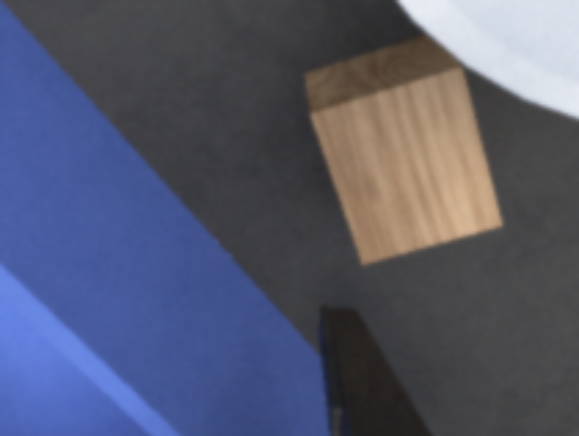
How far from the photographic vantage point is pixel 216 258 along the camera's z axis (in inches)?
8.05

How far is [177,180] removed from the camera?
0.20m

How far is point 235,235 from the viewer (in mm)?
209

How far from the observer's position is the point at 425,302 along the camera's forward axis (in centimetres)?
22.2

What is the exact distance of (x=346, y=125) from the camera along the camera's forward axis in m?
0.17

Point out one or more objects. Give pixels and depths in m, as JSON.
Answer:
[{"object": "block", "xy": [403, 147], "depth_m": 0.176}]

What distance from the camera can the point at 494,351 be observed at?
0.23 m

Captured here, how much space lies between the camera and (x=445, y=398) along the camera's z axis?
0.24 m

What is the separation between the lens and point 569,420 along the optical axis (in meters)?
0.25
